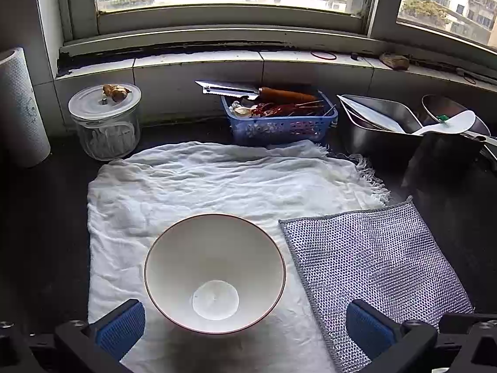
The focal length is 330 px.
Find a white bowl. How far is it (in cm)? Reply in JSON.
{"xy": [215, 272], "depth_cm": 29.5}
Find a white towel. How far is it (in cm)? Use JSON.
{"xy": [137, 195], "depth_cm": 38.1}
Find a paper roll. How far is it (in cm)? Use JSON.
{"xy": [5, 75], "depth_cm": 30.2}
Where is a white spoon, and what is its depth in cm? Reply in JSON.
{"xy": [458, 124], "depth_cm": 40.7}
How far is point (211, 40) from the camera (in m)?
0.46
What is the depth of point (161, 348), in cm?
26.6
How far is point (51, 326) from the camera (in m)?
0.27
